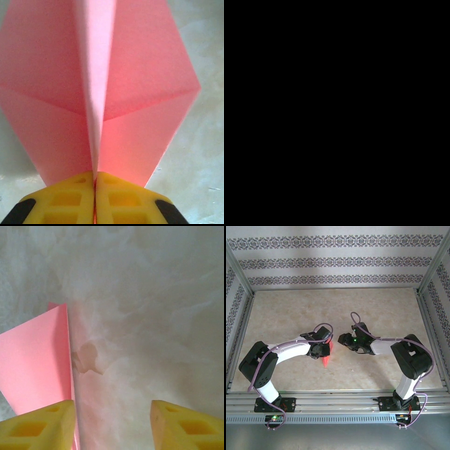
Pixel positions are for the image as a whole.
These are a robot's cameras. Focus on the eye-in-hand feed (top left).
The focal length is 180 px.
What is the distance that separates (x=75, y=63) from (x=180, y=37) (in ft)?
0.220

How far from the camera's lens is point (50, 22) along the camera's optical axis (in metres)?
0.094

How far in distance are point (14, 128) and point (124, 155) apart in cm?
7.0

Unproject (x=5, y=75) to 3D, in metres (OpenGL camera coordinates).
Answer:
(-0.056, 0.019, -0.092)

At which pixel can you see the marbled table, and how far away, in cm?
[214,140], 14.0 cm

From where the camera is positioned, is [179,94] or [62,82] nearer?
[62,82]

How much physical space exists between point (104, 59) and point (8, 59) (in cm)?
5.2

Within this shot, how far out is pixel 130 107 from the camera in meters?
0.117

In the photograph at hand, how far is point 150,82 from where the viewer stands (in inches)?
4.62

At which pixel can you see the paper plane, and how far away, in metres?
(139, 70), 0.114 metres

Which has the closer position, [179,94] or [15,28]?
[15,28]

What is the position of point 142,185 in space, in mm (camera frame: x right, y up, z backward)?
(21, -52, -130)

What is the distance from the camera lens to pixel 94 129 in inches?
4.34

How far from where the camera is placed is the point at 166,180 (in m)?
0.135

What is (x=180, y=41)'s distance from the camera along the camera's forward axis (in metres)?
0.117

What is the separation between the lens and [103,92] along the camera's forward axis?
110 mm

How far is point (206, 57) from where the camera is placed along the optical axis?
12.5 cm

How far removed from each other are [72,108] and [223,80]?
105 mm

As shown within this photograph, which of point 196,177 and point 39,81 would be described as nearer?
point 39,81
